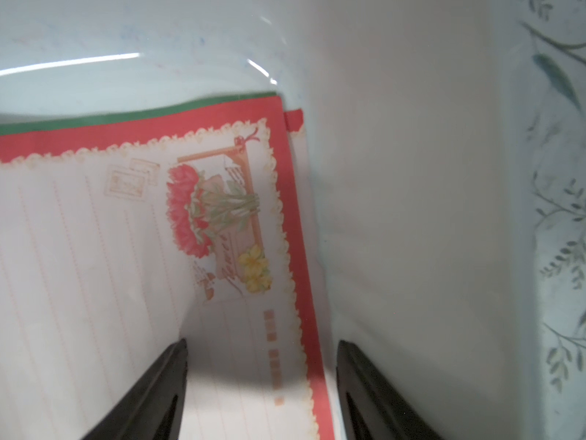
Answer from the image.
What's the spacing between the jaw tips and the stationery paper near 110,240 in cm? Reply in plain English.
Close to 7.0 centimeters.
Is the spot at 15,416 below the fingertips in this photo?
Yes.
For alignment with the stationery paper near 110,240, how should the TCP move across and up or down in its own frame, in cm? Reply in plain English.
The gripper should go 5.5 centimeters left and 4.2 centimeters up.
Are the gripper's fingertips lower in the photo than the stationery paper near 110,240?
Yes.
